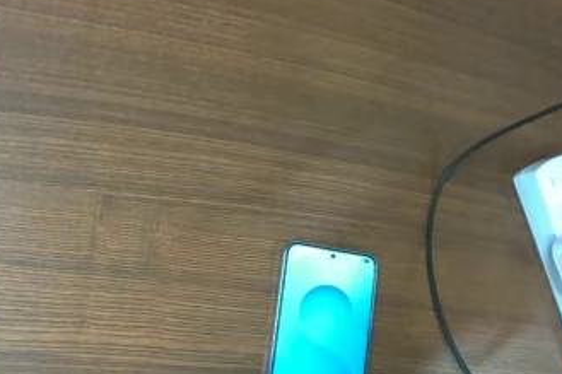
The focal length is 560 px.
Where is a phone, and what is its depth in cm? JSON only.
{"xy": [316, 364], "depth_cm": 37.8}
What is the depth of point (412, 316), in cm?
41.4
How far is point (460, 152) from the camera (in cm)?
44.2
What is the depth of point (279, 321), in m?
0.377
